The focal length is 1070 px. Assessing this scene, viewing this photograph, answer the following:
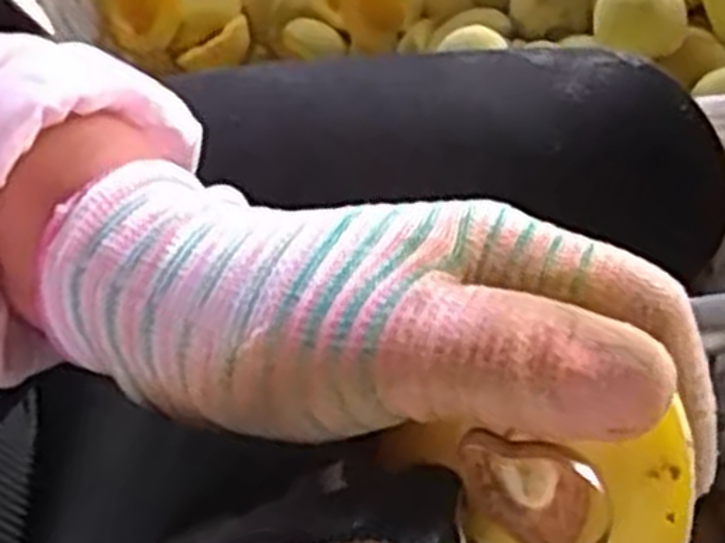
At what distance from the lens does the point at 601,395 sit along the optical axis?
0.641 ft

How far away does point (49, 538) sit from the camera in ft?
1.201

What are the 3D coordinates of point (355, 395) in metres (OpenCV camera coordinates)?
(-0.001, 0.025, 0.213)

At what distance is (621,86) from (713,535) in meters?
0.389

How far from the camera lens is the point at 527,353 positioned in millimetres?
199

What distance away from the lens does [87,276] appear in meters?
0.248

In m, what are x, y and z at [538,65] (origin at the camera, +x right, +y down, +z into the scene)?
(0.077, -0.089, 0.460)

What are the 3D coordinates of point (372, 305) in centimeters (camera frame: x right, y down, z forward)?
(0.3, 0.7, 21.5)

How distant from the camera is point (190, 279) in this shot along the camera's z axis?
0.779 ft

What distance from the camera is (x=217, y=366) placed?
0.744 feet

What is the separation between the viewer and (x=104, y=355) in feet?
0.844

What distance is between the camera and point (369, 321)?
0.700 feet

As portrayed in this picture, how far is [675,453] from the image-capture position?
8.04 inches
